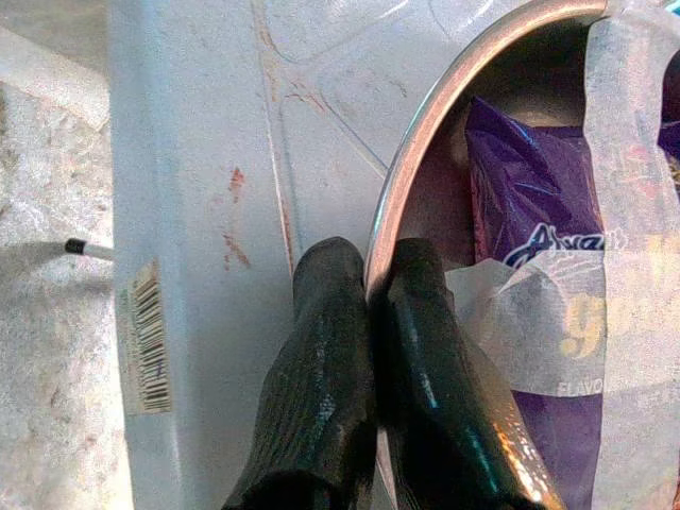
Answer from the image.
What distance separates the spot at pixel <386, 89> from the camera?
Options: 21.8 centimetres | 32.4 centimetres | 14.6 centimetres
14.6 centimetres
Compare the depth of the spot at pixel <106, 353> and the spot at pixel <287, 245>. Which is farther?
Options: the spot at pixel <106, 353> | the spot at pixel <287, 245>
the spot at pixel <106, 353>
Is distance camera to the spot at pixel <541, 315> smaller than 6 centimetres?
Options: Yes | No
No
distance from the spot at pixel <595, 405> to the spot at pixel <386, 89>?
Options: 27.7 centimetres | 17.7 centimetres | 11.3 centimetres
11.3 centimetres
